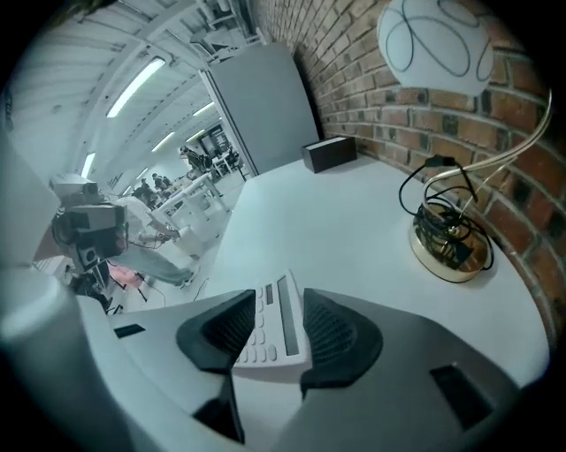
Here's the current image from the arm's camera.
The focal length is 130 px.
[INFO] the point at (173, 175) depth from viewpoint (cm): 377.4
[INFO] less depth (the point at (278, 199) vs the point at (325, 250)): point at (325, 250)
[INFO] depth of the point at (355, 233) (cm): 24.5
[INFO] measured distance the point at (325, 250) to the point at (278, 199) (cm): 26.5
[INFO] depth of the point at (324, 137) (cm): 85.6
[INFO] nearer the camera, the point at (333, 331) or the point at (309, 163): point at (333, 331)
